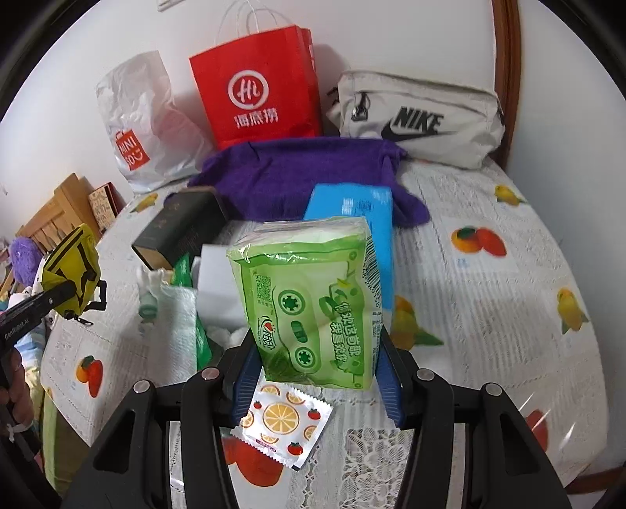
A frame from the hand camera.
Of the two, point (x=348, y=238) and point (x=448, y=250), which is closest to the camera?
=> point (x=348, y=238)
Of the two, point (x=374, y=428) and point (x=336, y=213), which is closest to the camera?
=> point (x=374, y=428)
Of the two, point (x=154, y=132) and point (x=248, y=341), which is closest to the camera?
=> point (x=248, y=341)
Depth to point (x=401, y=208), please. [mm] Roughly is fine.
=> 284
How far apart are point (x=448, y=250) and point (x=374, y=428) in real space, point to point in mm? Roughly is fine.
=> 207
